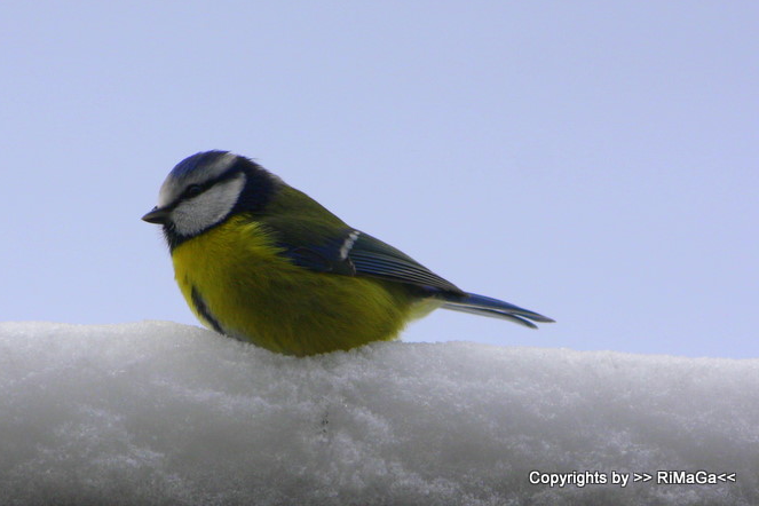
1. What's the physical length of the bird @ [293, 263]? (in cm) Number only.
11.2
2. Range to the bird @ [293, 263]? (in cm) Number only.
33.4
